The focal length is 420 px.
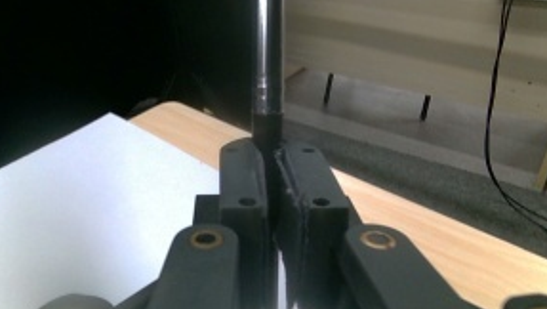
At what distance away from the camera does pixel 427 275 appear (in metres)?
0.065

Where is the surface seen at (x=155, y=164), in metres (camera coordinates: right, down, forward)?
(-0.133, 0.012, 0.456)

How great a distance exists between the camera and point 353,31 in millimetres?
1467

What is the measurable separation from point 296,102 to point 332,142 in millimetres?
367

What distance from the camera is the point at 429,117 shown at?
70.29 inches

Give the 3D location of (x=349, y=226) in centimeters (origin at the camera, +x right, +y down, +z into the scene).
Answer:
(1.4, 1.3, 7.9)

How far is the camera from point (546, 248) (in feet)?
3.959

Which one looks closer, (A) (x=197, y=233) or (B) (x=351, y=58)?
(A) (x=197, y=233)

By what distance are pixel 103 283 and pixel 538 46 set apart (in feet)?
4.154

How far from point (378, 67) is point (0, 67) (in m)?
1.169

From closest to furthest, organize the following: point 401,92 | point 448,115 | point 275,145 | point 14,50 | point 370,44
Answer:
point 275,145, point 14,50, point 370,44, point 448,115, point 401,92

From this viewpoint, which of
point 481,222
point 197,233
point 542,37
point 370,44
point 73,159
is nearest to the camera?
point 197,233

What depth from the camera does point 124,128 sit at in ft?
1.713

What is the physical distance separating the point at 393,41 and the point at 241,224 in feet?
4.699

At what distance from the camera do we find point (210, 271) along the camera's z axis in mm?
62

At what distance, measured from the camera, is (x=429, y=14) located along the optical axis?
129.1 centimetres

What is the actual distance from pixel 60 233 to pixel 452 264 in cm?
35.0

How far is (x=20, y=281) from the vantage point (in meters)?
0.328

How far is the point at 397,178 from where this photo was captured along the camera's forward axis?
1.476 m

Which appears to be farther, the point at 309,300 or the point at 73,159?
the point at 73,159

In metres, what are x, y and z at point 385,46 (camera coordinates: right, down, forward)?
(0.373, -0.362, 1.427)

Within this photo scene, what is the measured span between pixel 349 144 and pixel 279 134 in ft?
5.167

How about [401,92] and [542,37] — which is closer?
[542,37]
